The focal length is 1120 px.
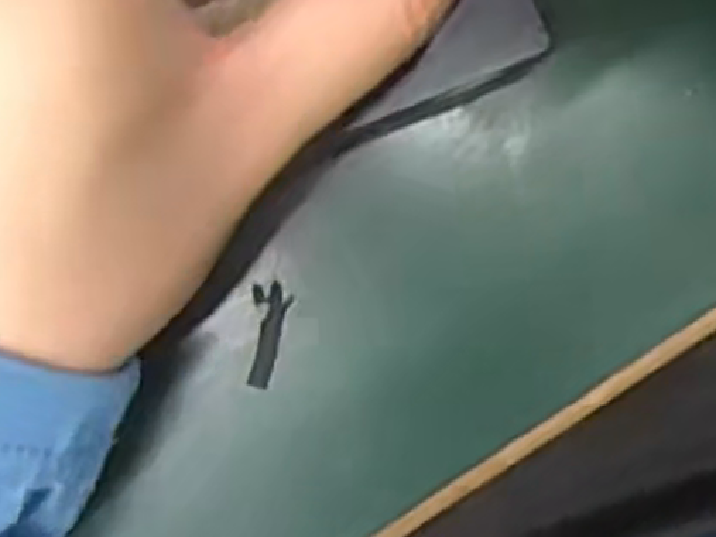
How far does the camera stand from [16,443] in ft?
0.514

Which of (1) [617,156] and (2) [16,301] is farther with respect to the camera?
(1) [617,156]

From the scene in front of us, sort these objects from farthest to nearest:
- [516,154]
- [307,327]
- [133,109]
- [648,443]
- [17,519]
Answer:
[648,443], [516,154], [307,327], [17,519], [133,109]

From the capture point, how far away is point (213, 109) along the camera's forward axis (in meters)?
0.152

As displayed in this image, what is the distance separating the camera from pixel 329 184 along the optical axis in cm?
28.8

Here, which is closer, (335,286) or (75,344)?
(75,344)

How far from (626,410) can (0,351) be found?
0.969 feet

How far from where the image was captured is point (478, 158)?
0.314 metres

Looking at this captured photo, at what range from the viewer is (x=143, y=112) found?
143 mm

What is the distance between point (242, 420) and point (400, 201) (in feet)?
0.253

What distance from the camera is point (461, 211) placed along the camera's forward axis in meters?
0.313

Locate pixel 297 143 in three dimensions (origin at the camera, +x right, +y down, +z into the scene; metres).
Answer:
(-0.009, -0.019, 0.168)

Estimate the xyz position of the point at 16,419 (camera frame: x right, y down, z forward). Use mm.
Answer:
(-49, 22, 155)

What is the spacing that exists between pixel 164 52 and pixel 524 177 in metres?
0.190

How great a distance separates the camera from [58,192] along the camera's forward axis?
0.461 feet

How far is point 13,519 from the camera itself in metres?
0.164

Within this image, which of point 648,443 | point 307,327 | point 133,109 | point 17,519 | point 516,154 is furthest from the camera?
point 648,443

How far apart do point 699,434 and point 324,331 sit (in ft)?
0.619

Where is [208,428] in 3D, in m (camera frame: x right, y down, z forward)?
(-0.034, 0.036, 0.251)

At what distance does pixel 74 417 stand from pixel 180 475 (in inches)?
3.28

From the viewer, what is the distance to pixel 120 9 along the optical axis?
0.133 metres

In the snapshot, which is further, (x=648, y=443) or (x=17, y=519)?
(x=648, y=443)

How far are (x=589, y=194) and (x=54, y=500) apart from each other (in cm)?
19.9
